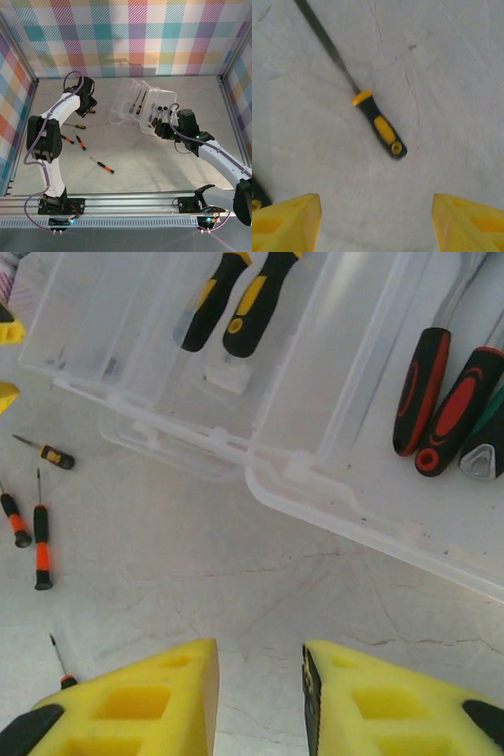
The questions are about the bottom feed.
Operator: i need the depth for point <230, 700>
Report lengths in inches.
Robot: 10.2 in
Operator: i need the depth for point <223, 339>
Report lengths in inches.
Robot: 8.1 in
Operator: i need the depth for point <254, 647>
Report lengths in inches.
Robot: 10.2 in
